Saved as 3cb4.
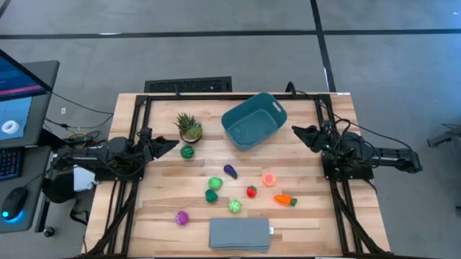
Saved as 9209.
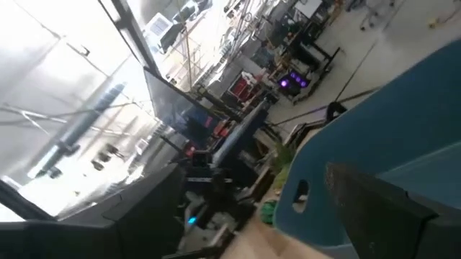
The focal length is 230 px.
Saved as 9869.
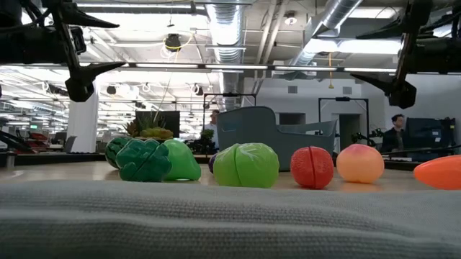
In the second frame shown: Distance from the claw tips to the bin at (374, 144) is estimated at 315 mm.
